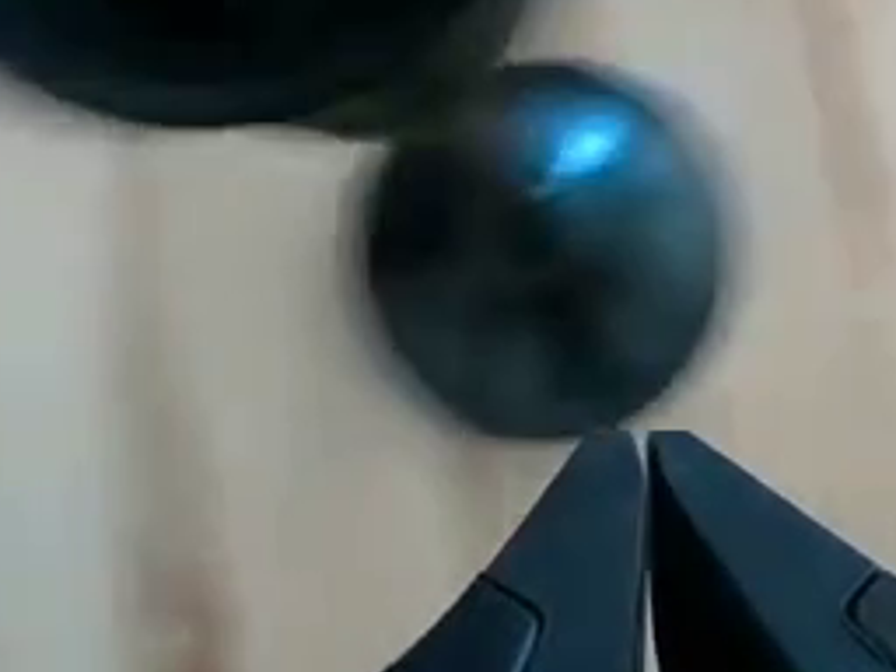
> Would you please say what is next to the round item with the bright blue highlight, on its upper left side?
A larger dark object with a curved edge is next to it on the upper left.
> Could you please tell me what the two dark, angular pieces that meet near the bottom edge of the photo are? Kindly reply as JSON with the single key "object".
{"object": "gripper jaws"}
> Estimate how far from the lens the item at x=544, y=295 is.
The distance between the camera and the item at x=544, y=295 comes out to 190 mm.
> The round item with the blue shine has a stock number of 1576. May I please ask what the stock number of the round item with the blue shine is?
Its stock number is 1576.
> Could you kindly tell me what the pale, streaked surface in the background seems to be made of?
It seems to be made of wood.
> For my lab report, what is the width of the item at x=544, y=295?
A grasp on the item at x=544, y=295 requires a jaw opening of about 67 mm.
